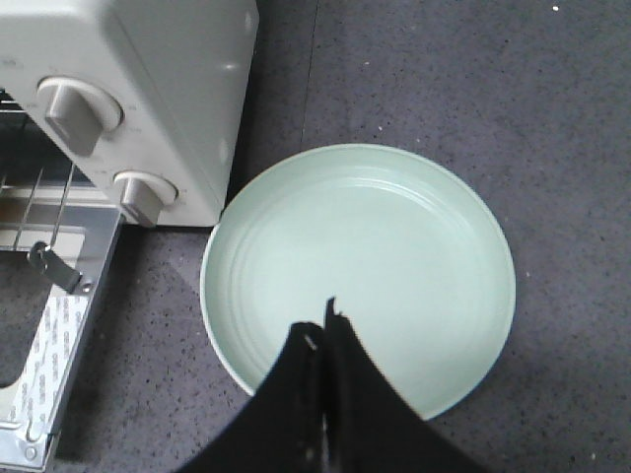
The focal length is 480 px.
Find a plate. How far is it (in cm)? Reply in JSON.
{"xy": [369, 226], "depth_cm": 34.5}
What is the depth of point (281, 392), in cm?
8.2
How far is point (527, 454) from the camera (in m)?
0.277
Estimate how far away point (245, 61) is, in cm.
37.2
